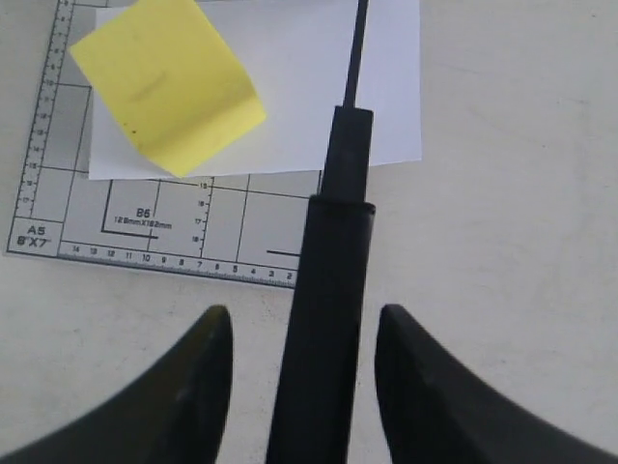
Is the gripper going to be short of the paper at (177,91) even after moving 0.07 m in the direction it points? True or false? True.
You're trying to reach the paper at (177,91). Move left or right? Hmm, left.
